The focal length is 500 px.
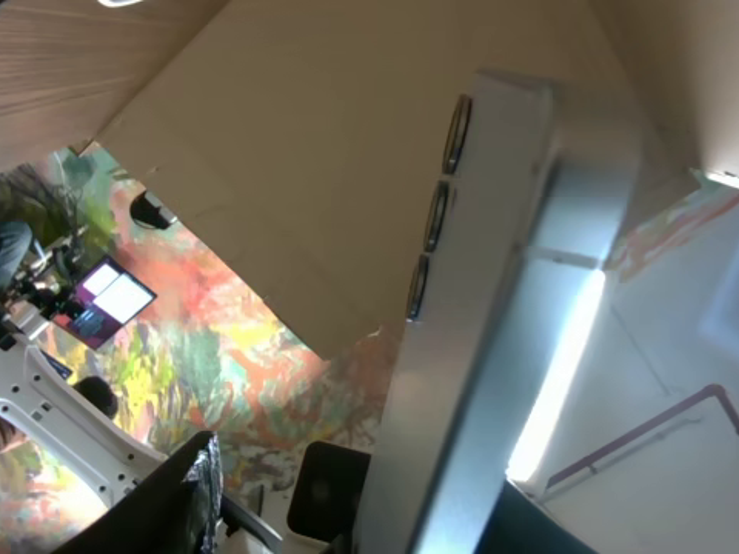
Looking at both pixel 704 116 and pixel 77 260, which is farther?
pixel 77 260

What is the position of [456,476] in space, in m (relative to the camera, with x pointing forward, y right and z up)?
(0.061, 0.010, -0.024)

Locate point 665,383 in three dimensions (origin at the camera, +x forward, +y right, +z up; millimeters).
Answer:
(3009, 1713, -622)

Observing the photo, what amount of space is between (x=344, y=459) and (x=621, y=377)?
3197 millimetres

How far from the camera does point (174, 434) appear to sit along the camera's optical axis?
2.883 meters

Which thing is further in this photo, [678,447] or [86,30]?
[678,447]

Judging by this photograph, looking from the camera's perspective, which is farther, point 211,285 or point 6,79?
point 211,285

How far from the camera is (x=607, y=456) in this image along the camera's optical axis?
9.667 feet

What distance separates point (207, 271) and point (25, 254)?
870 mm

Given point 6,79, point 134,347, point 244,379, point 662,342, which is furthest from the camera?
point 662,342

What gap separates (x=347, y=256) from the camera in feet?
3.199

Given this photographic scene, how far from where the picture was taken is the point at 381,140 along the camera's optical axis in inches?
34.59

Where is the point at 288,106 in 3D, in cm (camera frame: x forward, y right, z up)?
(84.6, -14.0, 29.1)

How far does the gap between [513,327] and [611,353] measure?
3345mm

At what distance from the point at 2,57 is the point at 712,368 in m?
3.552

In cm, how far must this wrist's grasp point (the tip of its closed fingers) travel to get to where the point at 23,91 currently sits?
53.3

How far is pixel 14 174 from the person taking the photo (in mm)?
2098

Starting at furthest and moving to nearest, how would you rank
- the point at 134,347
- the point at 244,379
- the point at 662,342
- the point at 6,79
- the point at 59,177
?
the point at 662,342
the point at 244,379
the point at 134,347
the point at 59,177
the point at 6,79

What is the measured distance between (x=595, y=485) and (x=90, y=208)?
3.082 metres

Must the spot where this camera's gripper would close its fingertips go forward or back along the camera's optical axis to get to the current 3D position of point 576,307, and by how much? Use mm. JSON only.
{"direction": "back", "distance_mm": 42}

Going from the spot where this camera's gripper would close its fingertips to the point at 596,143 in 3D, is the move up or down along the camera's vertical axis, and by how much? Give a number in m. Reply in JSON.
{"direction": "up", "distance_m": 0.046}

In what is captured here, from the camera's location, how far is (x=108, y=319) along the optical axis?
7.747ft

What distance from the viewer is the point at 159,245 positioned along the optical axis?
2.366 meters

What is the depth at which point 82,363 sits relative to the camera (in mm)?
2570

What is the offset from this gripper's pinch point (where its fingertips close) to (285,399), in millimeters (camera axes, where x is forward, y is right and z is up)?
(2842, -495, -694)

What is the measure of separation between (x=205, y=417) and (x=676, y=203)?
2.647 meters

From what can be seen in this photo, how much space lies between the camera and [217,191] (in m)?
0.909
